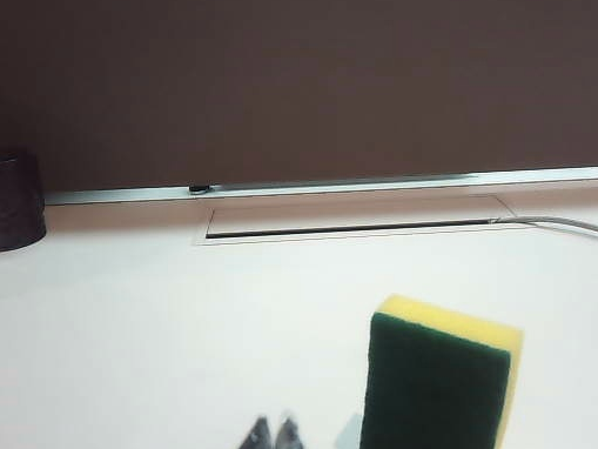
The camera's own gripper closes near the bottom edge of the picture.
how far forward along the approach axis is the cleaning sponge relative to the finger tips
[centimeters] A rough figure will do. Approx. 13 centimetres.
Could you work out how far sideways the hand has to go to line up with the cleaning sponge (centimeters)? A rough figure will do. 6 centimetres to the right.
